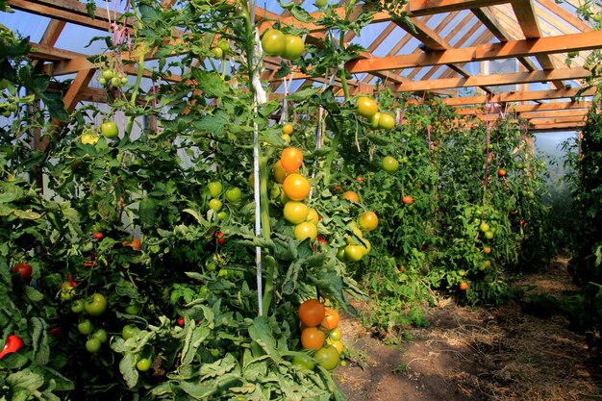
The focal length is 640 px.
depth reading for the cluster of tomatoes at (295, 194) (centimeters): 157
depth reading for the green leaf at (264, 338) (centimeters): 151
depth reading for the tomato leaf at (40, 341) (centimeters): 152
max dimension of the green leaf at (264, 338) (centimeters): 12
the cluster of tomatoes at (295, 194) maximum length (centimeters): 24
the green leaf at (264, 338) ↔ the tomato leaf at (40, 341) distance (centimeters): 54
